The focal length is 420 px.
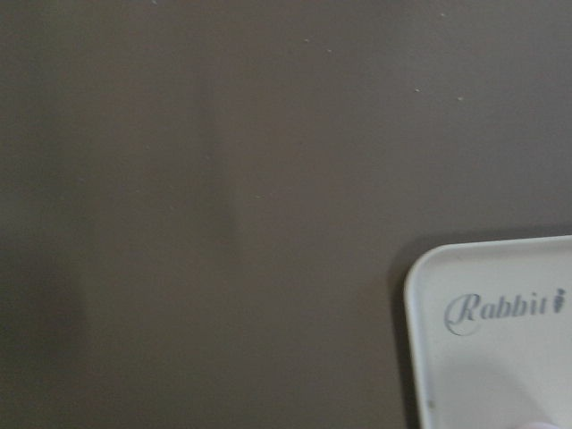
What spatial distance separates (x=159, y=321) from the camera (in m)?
0.282

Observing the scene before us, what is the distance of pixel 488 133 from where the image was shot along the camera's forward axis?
0.296m

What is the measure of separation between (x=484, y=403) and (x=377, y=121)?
209mm

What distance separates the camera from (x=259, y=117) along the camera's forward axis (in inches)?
11.42

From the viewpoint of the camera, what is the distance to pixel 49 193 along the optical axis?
0.928 feet

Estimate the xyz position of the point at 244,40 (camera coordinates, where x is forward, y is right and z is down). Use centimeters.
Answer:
(29.2, -2.9, -12.4)

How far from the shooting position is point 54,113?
0.285 m

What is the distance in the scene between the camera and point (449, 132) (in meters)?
0.295

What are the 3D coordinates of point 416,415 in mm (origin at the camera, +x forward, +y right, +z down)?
(284, 89, 136)

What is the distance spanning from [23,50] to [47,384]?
0.229 meters

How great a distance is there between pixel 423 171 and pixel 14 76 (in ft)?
0.956

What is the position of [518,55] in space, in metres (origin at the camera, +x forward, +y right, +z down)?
(0.299, 0.168, -0.117)

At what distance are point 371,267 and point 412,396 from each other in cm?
9.2

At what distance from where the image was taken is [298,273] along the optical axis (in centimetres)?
28.6

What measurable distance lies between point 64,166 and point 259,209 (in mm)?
136

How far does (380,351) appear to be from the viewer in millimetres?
285

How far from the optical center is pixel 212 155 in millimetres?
288

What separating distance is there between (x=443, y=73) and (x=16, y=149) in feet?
0.992
